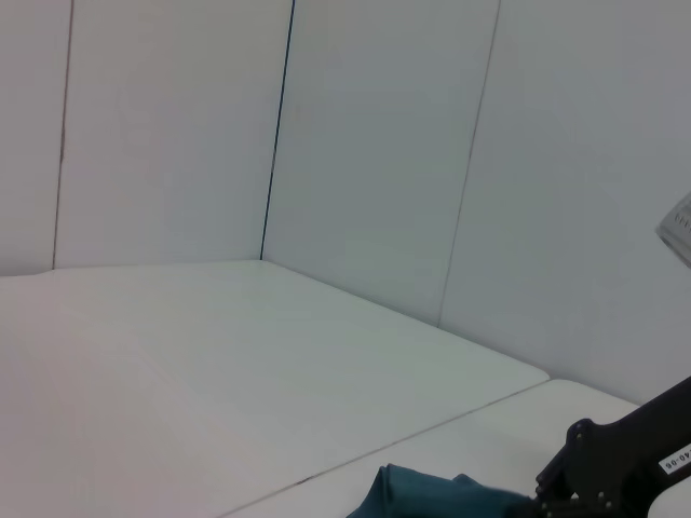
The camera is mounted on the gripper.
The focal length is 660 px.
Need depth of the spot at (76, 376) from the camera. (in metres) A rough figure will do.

Roughly 0.63 metres

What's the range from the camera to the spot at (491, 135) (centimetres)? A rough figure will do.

Roughly 94 centimetres

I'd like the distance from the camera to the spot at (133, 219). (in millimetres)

Roughly 1031 millimetres

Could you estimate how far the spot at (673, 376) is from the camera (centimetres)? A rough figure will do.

Roughly 79 centimetres

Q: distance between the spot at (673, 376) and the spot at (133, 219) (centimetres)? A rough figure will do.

Roughly 78 centimetres

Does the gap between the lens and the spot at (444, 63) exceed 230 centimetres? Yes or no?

No

